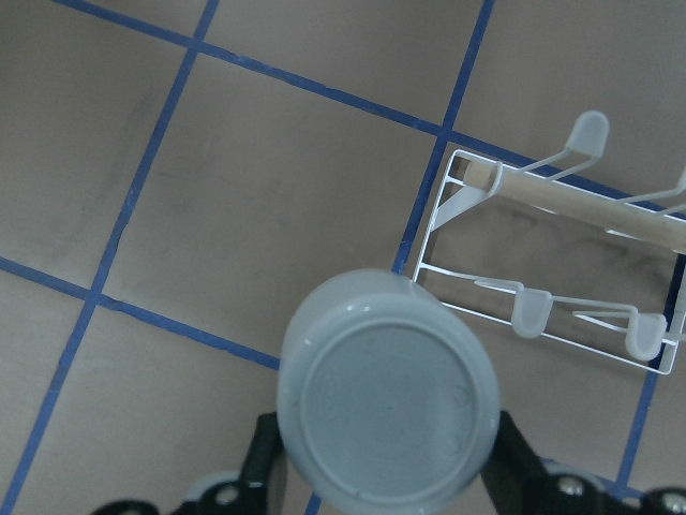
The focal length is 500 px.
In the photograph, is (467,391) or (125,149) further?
(125,149)

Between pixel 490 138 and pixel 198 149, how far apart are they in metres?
0.26

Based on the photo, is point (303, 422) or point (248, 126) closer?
point (303, 422)

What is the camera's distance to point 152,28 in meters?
0.45

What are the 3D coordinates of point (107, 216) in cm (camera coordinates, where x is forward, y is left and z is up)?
(43.4, 20.7, 3.6)

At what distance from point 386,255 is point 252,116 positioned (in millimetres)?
171

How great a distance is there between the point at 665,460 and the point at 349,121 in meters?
0.40

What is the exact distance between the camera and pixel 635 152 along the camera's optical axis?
0.44m

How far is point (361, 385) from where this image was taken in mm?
132

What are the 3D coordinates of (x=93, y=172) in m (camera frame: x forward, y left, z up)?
(0.437, 0.221, 0.075)

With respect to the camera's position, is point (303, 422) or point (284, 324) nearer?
point (303, 422)

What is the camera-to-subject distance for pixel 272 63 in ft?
1.47

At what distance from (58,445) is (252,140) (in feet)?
1.01

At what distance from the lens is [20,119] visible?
1.444ft

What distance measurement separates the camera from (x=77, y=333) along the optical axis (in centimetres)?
42.6

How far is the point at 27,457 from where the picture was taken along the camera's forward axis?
0.42 metres

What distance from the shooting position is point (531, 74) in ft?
1.47
